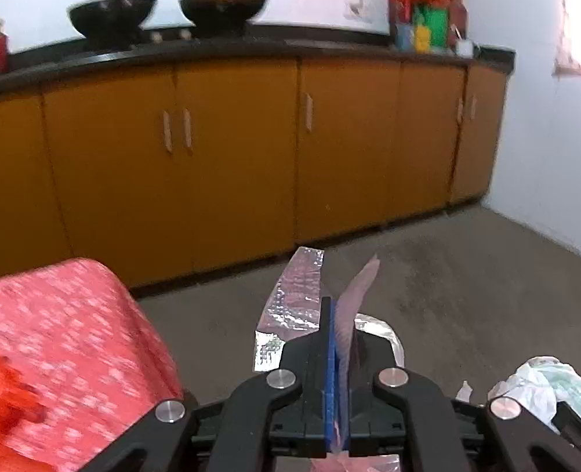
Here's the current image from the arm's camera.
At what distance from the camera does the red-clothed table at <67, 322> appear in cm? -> 33.1
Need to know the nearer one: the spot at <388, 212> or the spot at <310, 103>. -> spot at <310, 103>
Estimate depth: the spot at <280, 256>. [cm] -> 133.6
